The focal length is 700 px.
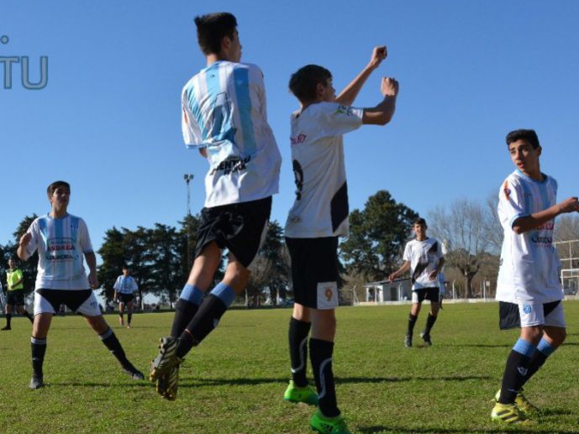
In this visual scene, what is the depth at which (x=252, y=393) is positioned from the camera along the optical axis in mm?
6871

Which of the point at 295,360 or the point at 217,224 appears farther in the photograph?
the point at 295,360

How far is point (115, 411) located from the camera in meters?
5.90

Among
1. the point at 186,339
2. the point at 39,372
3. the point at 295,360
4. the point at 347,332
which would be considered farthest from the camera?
the point at 347,332

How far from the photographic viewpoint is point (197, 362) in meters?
10.3

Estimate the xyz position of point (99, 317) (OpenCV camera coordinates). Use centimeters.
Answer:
(-229, 122, 846)

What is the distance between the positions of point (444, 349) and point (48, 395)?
21.6 ft

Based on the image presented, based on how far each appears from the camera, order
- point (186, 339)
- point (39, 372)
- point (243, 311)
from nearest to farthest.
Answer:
point (186, 339)
point (39, 372)
point (243, 311)

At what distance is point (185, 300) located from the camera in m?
4.38

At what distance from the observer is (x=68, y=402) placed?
6530mm

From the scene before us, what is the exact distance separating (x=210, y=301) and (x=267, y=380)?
3.71m

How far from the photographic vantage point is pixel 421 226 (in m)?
13.3

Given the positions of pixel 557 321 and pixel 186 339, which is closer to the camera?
pixel 186 339

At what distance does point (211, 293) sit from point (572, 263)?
67.1m

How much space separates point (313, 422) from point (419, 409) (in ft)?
5.17

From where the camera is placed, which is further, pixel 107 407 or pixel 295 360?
pixel 107 407

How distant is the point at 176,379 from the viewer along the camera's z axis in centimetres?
406

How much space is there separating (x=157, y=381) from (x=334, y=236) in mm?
1446

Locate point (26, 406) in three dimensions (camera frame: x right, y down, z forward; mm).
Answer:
(-2373, 1713, 6324)

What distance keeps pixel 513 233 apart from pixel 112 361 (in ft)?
23.2

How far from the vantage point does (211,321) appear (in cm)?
430

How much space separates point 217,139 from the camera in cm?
440

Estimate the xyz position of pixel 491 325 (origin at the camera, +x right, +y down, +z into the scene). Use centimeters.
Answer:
(550, 295, 1918)
